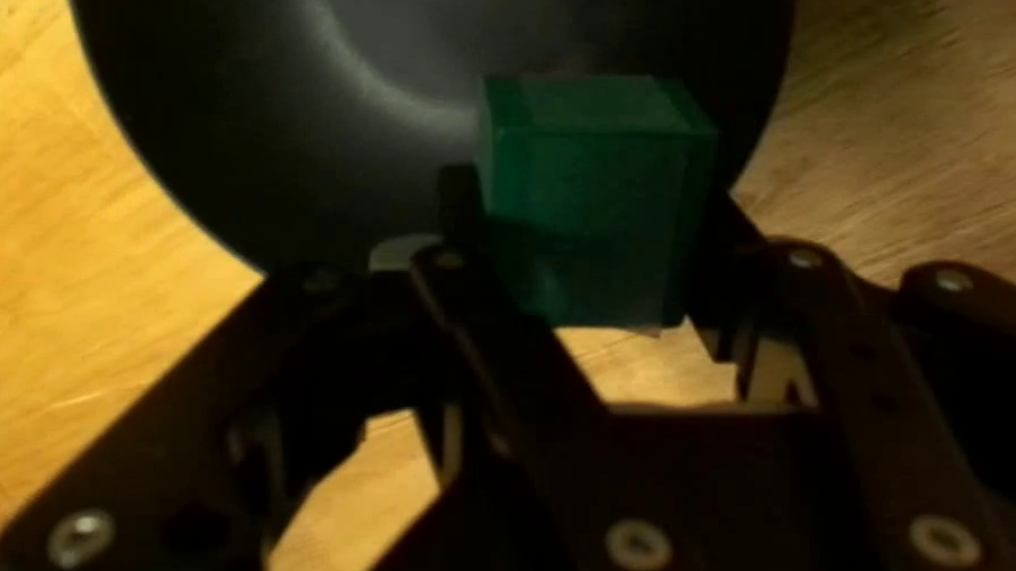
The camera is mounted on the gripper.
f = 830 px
Judging by the image, how wide do you think the cube is in mm? A rough figure will do. Digits only. -> 37
What is the distance between the camera and the cube in mm? A rough figure will do. Digits only. -> 138
